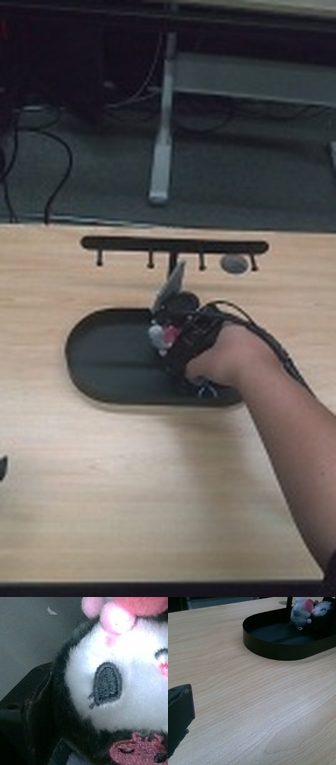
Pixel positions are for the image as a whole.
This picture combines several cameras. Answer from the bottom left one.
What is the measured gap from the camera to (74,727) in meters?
0.070

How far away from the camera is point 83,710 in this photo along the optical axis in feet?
0.216

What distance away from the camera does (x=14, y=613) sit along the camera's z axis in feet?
0.379

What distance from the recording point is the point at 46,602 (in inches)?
4.44

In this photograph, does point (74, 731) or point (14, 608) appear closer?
point (74, 731)

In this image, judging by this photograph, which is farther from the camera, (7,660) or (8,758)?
(7,660)

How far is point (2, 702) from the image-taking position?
0.071 metres

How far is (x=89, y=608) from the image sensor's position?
6.5cm

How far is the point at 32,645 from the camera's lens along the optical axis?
0.387 feet

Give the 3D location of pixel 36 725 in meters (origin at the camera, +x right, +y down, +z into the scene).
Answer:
(-0.012, 0.012, 0.073)

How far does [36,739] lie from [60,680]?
17 mm

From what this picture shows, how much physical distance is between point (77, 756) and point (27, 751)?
1.4 cm

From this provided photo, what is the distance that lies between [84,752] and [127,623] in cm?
3.6

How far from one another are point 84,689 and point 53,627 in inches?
2.29

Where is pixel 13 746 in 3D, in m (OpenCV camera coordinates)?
(-0.018, 0.017, 0.071)

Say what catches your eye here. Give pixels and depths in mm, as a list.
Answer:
- small plush toy (166, 674): 55 mm

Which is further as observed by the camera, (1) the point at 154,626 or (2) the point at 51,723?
(2) the point at 51,723

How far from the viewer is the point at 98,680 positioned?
0.062 metres
